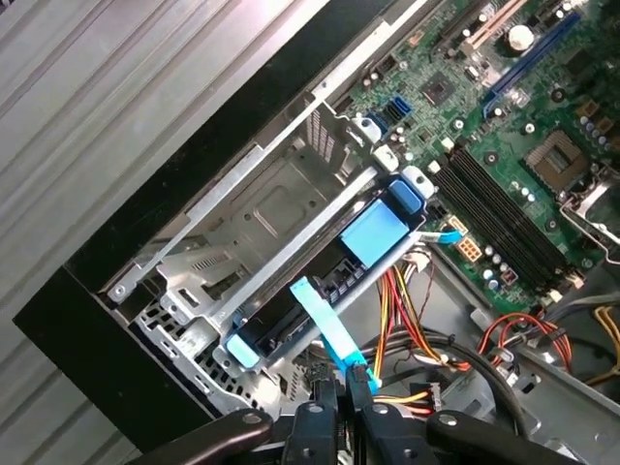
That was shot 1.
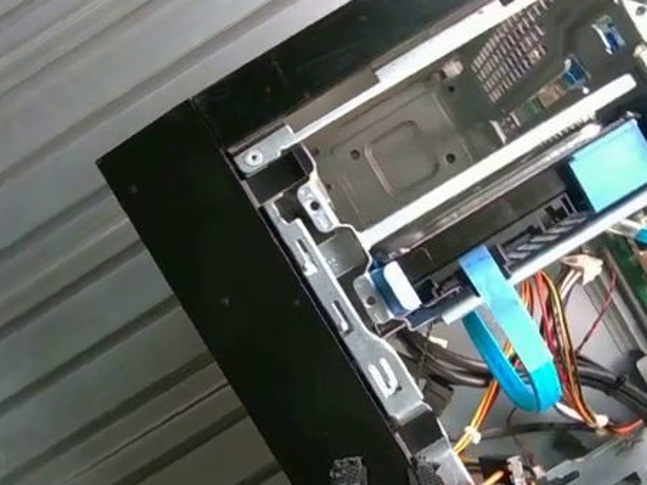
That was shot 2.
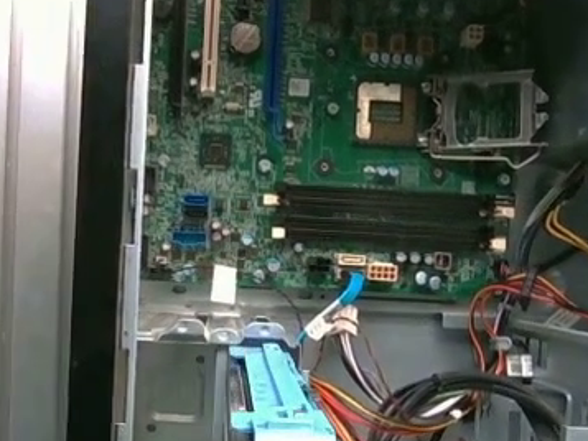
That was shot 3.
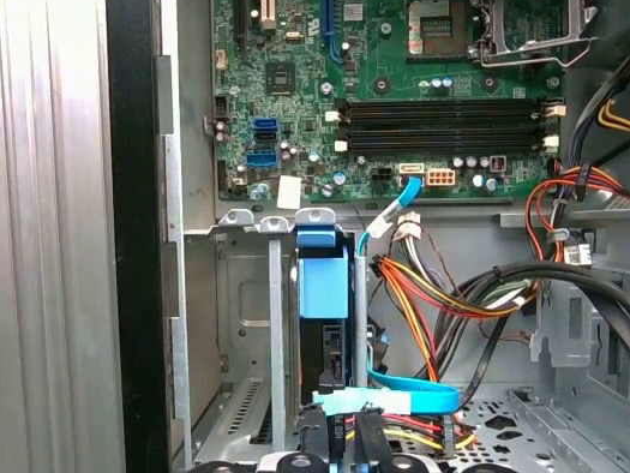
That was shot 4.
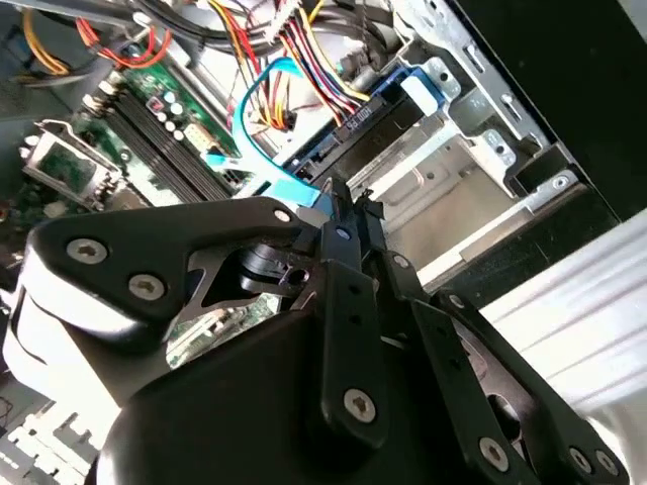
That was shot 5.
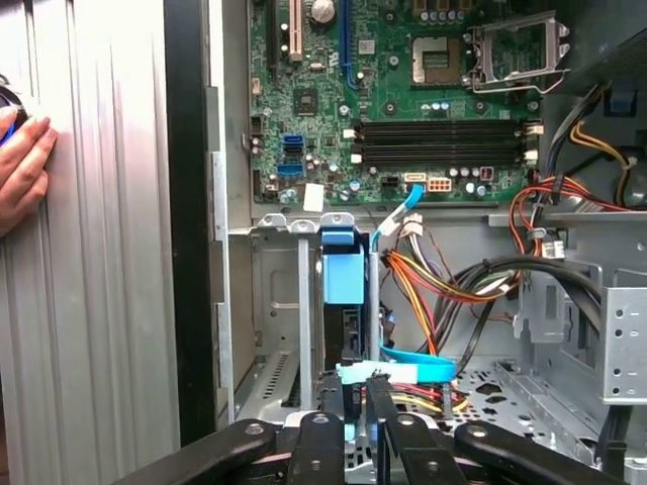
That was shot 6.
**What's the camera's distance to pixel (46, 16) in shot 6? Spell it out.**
Fifteen inches

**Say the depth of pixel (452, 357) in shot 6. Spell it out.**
Fourteen inches

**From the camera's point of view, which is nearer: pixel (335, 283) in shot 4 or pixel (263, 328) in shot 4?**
Pixel (335, 283) in shot 4

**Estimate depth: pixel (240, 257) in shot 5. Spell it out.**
Four inches

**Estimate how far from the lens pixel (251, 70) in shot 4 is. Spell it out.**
Fourteen inches

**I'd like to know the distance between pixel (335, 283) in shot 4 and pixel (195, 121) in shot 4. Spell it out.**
Six inches

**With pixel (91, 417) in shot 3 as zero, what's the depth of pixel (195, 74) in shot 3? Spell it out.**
Seven inches

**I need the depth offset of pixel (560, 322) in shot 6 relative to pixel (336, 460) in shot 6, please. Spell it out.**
Eight inches

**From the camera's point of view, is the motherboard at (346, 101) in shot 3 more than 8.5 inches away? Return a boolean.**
True

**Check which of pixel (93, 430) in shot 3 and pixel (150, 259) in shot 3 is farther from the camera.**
Pixel (150, 259) in shot 3

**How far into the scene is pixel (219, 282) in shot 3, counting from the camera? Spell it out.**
Fifteen inches

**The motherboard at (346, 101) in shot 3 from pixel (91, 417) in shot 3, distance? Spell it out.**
Eleven inches

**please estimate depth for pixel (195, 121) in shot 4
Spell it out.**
Twelve inches

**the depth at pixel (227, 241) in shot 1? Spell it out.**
Thirteen inches

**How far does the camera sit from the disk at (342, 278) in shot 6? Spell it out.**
Eight inches

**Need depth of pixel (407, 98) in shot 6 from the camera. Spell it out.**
Fourteen inches

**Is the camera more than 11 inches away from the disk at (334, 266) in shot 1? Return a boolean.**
False

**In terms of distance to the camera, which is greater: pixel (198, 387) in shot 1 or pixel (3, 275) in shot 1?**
Pixel (3, 275) in shot 1

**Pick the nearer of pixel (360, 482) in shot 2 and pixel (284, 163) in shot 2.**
Pixel (360, 482) in shot 2

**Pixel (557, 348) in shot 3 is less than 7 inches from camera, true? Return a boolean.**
False

